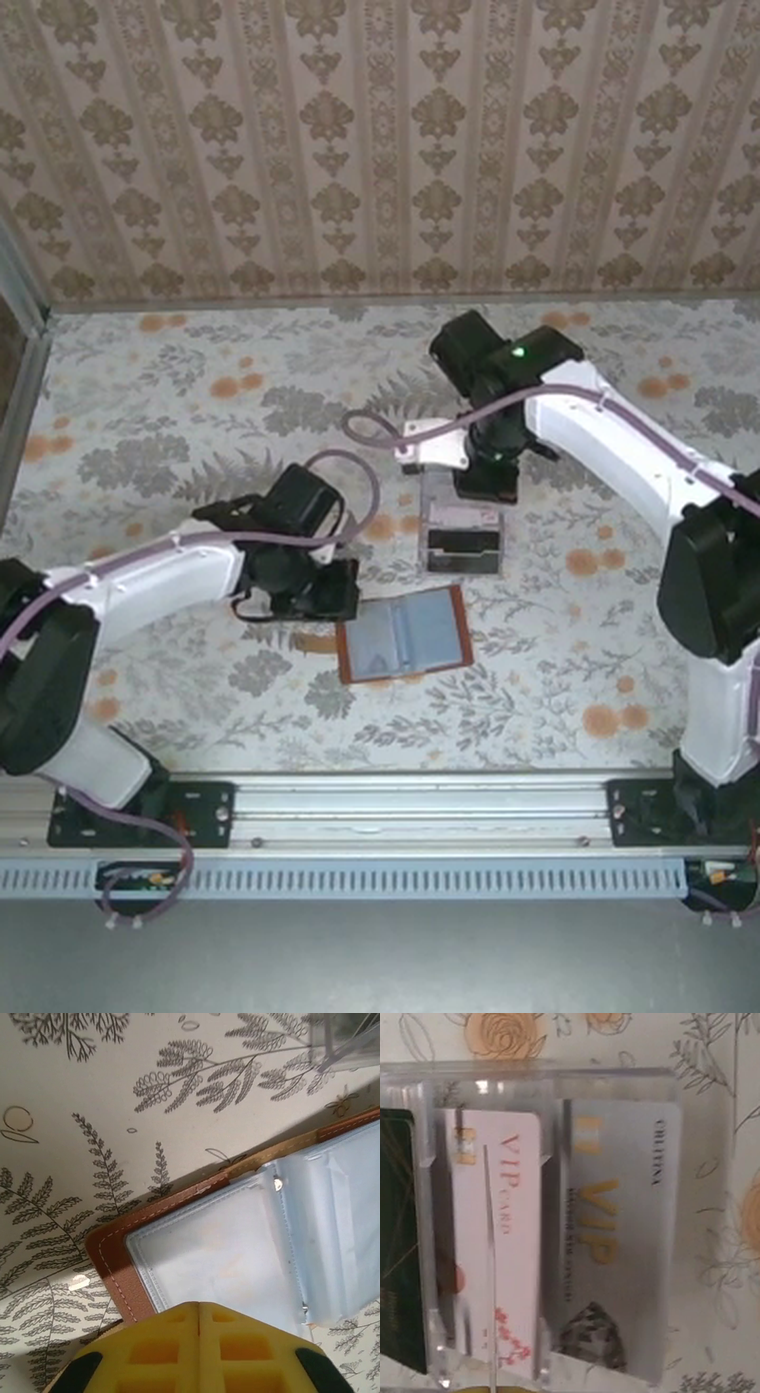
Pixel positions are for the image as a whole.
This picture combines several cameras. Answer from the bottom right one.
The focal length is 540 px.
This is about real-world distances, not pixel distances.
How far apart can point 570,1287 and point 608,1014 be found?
102 millimetres

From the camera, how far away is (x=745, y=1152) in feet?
0.755

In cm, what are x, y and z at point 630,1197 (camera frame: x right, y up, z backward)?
(1.7, 0.2, -15.9)

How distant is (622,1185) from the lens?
159mm

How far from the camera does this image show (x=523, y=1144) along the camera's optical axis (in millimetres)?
152

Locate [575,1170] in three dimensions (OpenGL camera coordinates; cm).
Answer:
(0.1, 1.0, -16.4)

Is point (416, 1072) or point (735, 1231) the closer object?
point (416, 1072)

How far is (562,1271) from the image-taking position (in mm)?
175

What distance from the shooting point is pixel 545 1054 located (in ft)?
0.659

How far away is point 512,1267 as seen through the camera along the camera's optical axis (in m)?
0.165

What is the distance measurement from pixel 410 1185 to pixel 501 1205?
0.028 meters

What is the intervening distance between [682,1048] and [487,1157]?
96 mm

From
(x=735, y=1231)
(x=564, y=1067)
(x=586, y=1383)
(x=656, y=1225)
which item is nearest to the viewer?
(x=656, y=1225)

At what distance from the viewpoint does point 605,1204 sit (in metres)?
0.163

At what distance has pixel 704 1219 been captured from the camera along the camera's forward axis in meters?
0.234

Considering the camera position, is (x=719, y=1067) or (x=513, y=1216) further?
(x=719, y=1067)

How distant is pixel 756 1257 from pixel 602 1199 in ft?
0.364

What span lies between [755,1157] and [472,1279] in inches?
5.07

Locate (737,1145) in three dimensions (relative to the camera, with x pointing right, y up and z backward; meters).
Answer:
(0.066, 0.023, -0.229)

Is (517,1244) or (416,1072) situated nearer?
(517,1244)

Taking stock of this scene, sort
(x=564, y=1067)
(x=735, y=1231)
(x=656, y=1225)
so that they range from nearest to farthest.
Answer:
(x=656, y=1225) < (x=564, y=1067) < (x=735, y=1231)

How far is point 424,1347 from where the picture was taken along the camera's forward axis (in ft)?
0.559
